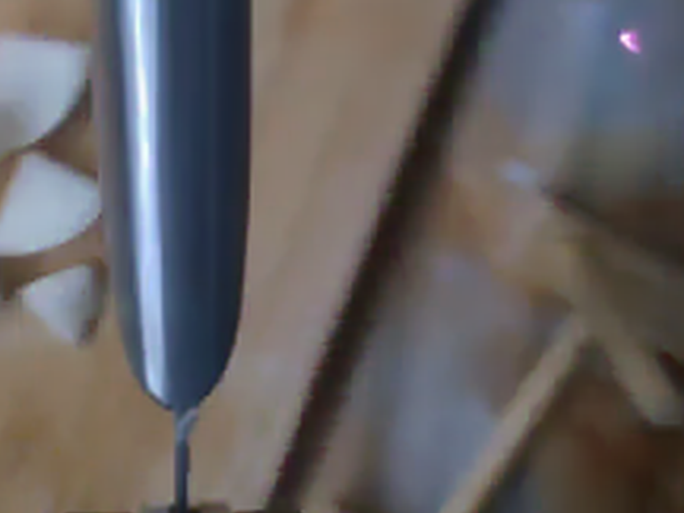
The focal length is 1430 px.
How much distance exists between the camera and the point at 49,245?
0.360 m

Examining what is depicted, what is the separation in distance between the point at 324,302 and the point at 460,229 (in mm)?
44

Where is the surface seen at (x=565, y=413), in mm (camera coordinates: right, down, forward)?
(63, 44, 419)

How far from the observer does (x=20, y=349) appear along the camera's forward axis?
0.379 metres

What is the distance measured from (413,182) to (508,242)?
32 mm

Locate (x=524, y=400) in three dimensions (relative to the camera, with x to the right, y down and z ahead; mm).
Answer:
(50, 40, 410)

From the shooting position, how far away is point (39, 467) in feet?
1.285

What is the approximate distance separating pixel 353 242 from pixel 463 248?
38mm

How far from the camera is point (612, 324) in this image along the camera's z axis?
0.399 m

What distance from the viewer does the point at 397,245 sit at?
15.63 inches

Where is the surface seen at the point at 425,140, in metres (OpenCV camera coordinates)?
(0.022, -0.031, 0.386)

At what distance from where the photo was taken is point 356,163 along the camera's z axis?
0.368 m

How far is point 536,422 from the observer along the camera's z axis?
413 mm

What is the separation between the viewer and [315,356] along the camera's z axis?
1.272ft

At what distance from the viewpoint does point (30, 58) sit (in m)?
0.344

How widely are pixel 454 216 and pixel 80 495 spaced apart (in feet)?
0.420
